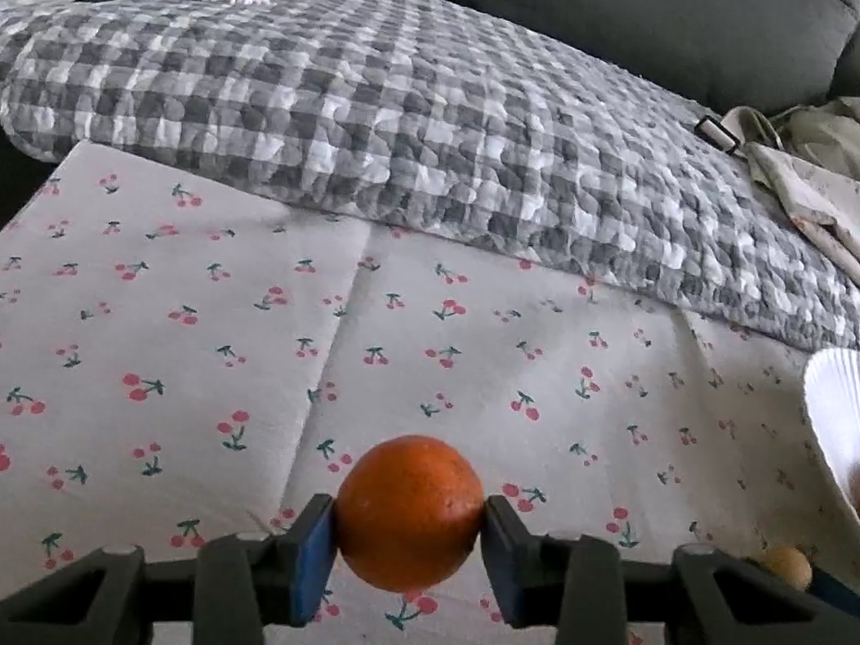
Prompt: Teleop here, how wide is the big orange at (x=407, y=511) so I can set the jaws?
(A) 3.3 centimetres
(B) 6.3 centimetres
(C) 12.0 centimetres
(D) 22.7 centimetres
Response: A

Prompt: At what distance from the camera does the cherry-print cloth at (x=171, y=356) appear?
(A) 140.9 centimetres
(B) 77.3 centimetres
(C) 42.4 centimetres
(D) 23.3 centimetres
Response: D

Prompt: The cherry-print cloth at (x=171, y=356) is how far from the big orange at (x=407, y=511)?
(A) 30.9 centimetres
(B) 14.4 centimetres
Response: B

